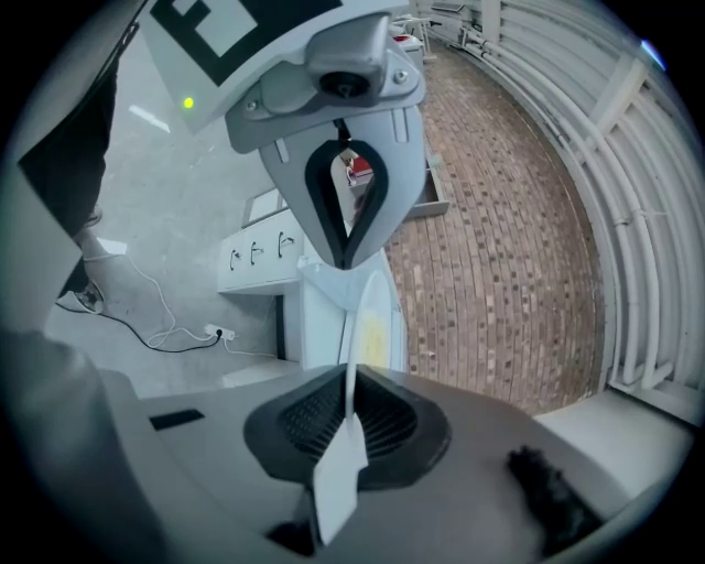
The scene depth at the point at (x=279, y=314) is 1.214 meters.
Judging by eye, the point at (x=477, y=216) is 0.832 meters from the camera.
The scene depth at the point at (x=344, y=313) is 0.715 meters.
Seen from the camera, the point at (x=478, y=336) lies at a depth of 0.767 meters.
The camera is separated from the point at (x=331, y=152) by 0.075 meters.
Looking through the camera, the point at (x=317, y=273) is about 0.455 meters away.
The point at (x=449, y=237) lies at roughly 0.886 meters from the camera.
